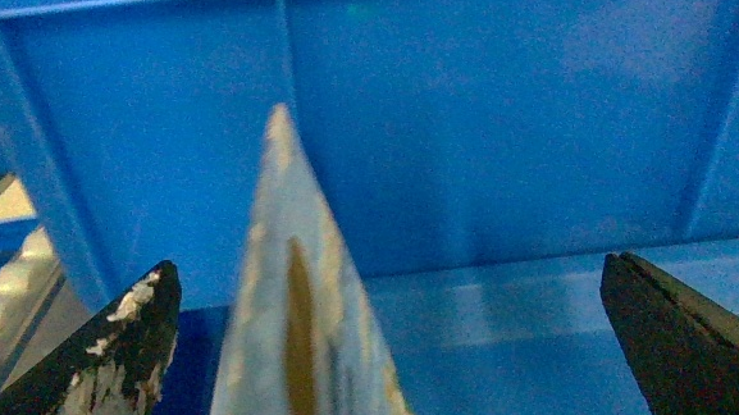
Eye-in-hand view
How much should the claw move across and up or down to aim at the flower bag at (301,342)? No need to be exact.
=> 2 cm left; 1 cm down.
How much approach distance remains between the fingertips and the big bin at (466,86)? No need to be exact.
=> 12 cm.
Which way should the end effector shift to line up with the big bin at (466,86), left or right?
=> Right.
